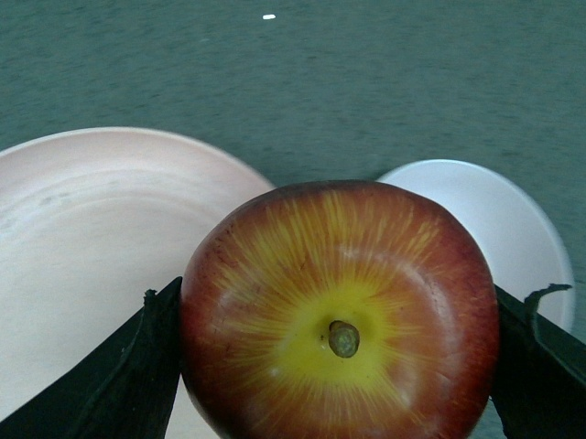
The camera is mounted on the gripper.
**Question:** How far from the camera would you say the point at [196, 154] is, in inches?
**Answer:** 7.7 inches

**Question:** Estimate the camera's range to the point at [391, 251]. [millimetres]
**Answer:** 72 millimetres

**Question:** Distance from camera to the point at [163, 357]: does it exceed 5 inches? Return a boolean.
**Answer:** false

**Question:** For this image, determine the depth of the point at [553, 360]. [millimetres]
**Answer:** 69 millimetres

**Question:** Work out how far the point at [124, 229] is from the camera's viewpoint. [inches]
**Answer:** 7.8 inches

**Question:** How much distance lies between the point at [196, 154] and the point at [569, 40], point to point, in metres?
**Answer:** 0.331 metres

